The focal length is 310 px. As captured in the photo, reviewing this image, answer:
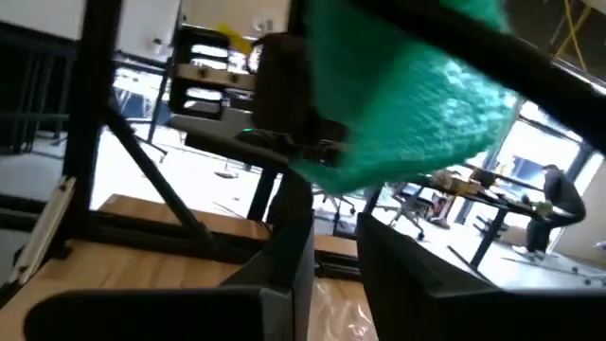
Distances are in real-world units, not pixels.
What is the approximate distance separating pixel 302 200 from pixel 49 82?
97.52 inches

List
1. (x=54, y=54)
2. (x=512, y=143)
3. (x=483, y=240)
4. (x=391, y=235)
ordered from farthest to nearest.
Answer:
1. (x=512, y=143)
2. (x=483, y=240)
3. (x=54, y=54)
4. (x=391, y=235)

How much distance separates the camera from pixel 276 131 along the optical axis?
0.596 ft

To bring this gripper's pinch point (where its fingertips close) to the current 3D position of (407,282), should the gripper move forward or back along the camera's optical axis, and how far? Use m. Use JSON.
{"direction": "back", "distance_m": 0.045}

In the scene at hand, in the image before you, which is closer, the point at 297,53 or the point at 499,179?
the point at 297,53

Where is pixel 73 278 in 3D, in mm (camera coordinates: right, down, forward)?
(-326, 149, 419)

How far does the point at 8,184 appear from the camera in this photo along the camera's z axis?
1731 mm

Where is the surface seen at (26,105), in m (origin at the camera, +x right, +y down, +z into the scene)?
(-1.914, -0.442, 2.050)

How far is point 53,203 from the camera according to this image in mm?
439

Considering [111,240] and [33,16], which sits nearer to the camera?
[111,240]

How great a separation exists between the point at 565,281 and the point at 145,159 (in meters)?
4.482

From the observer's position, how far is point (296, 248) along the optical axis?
75mm

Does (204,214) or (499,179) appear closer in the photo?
(204,214)

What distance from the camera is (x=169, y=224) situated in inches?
23.27

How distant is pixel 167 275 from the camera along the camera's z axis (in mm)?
485

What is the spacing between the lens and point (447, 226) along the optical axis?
364.4 cm

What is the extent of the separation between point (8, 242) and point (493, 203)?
9.436 feet

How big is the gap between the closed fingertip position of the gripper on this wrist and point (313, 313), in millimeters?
463

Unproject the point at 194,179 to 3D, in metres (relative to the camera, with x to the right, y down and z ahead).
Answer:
(-1.055, 0.077, 2.816)

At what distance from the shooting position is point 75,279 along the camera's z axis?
42.0cm

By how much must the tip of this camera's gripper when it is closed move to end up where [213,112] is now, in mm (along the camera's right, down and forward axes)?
(-75, -58, 98)

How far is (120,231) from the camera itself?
528mm

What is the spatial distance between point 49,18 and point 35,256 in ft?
7.237

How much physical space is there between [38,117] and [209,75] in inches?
107.11

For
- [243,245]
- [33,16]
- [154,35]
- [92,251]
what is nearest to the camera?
[92,251]

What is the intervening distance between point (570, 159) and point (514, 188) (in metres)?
1.396

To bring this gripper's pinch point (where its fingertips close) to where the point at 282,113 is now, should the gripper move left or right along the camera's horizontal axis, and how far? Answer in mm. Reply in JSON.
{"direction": "left", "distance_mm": 26}
